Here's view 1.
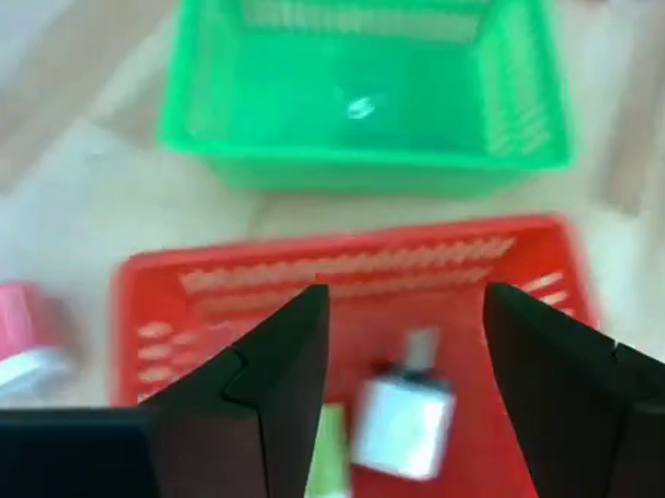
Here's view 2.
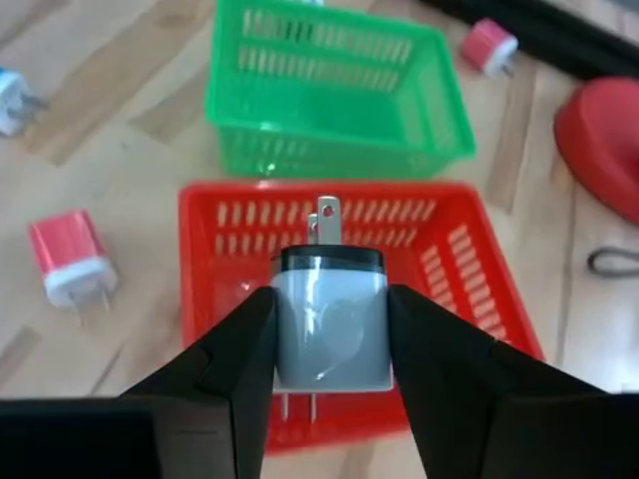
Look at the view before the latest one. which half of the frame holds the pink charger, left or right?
left

